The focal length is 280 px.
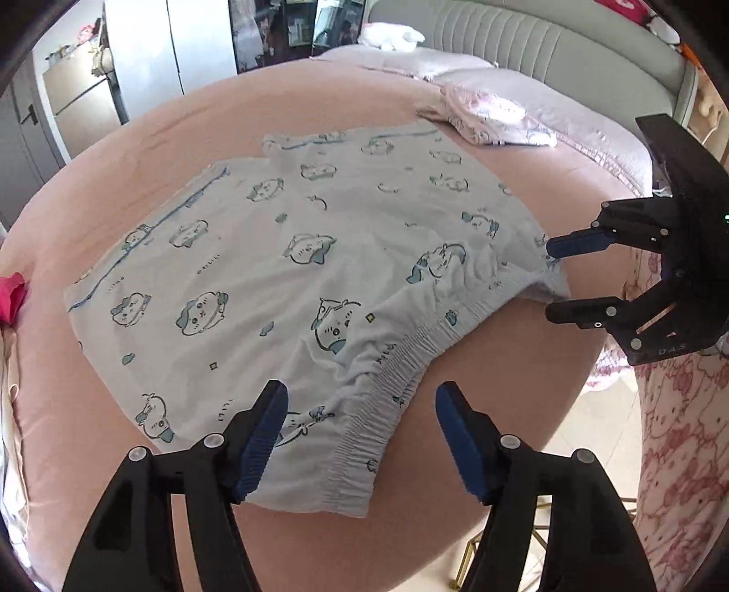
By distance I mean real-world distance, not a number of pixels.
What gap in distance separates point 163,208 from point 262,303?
0.201m

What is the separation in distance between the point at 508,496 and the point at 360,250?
0.175 m

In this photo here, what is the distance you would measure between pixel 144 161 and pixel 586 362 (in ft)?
2.144

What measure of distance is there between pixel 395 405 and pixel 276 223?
0.167 metres

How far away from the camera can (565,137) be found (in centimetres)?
40.3

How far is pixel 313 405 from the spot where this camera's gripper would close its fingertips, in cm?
2.6

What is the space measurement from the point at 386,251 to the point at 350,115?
1.064ft

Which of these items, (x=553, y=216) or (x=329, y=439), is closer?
(x=329, y=439)

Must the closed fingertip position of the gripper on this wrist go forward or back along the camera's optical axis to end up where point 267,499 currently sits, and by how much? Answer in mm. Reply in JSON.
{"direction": "back", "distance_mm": 25}

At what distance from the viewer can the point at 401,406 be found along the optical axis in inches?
5.39

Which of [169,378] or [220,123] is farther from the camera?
[220,123]

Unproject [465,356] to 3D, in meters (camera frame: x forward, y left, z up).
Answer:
(0.156, -0.062, -0.027)

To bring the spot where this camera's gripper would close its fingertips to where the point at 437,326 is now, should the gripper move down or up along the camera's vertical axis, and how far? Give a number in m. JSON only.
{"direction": "up", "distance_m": 0.026}

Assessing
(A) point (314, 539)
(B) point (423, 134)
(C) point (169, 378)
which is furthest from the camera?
(B) point (423, 134)

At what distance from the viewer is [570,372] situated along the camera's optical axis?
149 mm

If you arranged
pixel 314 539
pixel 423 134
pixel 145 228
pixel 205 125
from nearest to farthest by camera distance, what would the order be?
pixel 314 539, pixel 145 228, pixel 423 134, pixel 205 125

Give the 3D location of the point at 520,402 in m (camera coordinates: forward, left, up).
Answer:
(0.140, -0.094, -0.054)

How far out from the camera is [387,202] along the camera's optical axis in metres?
0.232

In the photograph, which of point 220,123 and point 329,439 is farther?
point 220,123

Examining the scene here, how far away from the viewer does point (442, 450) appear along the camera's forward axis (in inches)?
5.02

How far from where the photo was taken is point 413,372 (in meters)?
0.145

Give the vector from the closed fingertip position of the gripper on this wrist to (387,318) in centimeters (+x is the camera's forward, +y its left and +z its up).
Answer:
(2.3, -1.4, 3.1)

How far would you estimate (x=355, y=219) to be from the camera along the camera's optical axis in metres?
0.218

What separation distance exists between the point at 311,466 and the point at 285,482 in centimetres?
1.6

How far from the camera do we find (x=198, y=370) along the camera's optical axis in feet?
0.477

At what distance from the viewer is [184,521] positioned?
0.097 metres

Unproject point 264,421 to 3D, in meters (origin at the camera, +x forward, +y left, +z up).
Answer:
(0.086, 0.032, -0.037)
